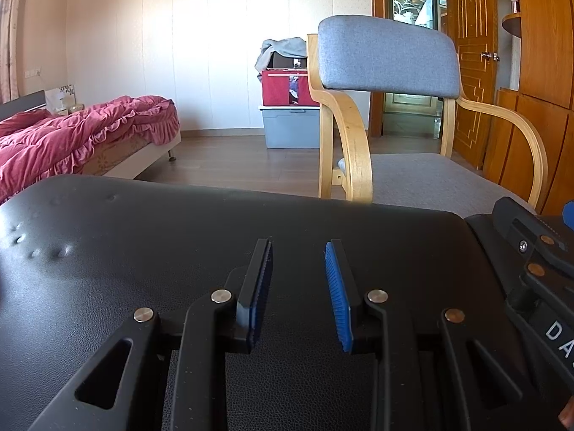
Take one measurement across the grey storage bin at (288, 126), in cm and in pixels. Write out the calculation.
Real span ≈ 33.5 cm
Edges: (289, 106), (289, 148)
Span in the image = 148 − 106 = 42 px
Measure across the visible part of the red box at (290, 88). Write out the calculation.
Real span ≈ 26.7 cm
Edges: (290, 69), (290, 105)
Span in the image = 105 − 69 = 36 px
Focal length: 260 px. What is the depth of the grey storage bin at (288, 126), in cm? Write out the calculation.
Depth = focal length × real span ÷ span in the image = 260 × 33.5 ÷ 42 = 207.4 cm
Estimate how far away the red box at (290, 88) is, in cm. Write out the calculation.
Depth = focal length × real span ÷ span in the image = 260 × 26.7 ÷ 36 = 192.8 cm
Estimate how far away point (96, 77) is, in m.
2.20
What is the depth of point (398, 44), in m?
0.62
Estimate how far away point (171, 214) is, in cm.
29.0
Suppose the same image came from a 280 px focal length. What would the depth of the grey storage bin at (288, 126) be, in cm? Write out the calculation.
Depth = focal length × real span ÷ span in the image = 280 × 33.5 ÷ 42 = 223.3 cm
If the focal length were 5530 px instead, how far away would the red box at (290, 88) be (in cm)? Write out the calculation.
Depth = focal length × real span ÷ span in the image = 5530 × 26.7 ÷ 36 = 4101.4 cm
